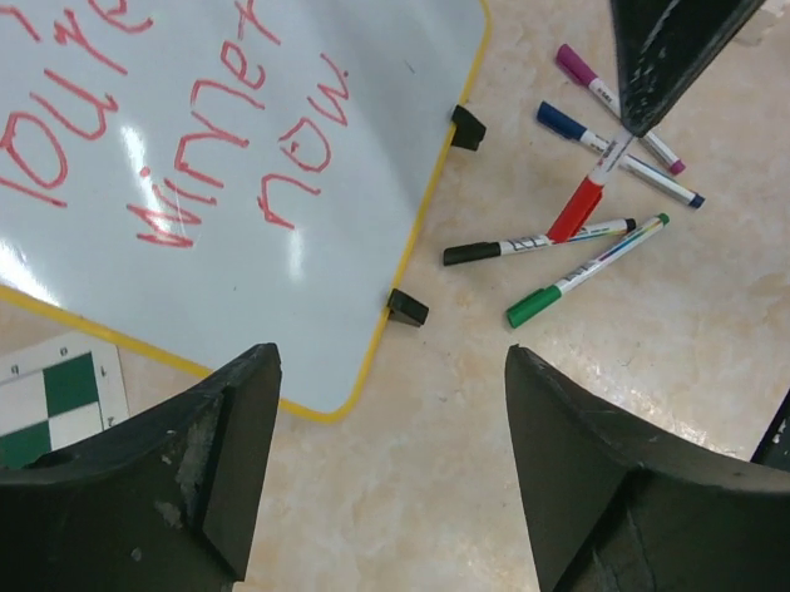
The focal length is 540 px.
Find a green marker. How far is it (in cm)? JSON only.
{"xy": [543, 297], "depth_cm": 37.2}
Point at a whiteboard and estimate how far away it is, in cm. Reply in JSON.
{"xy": [177, 190], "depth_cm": 27.5}
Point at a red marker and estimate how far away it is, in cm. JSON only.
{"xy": [583, 202], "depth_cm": 28.6}
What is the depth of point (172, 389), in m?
0.377
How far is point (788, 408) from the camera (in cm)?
34.8
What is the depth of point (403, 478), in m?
0.349
